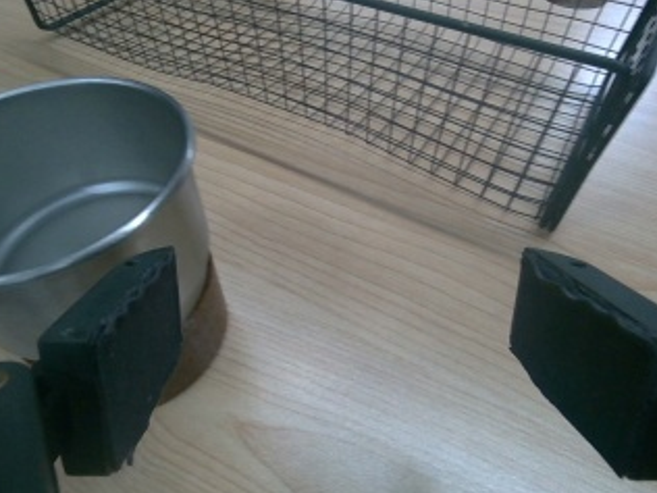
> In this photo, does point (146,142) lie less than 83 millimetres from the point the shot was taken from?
no
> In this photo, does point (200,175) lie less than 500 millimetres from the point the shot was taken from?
yes
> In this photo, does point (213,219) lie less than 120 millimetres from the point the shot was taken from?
no
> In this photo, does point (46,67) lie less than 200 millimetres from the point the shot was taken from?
no
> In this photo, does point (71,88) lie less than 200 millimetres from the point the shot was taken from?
yes
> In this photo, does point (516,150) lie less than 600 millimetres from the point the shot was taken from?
yes
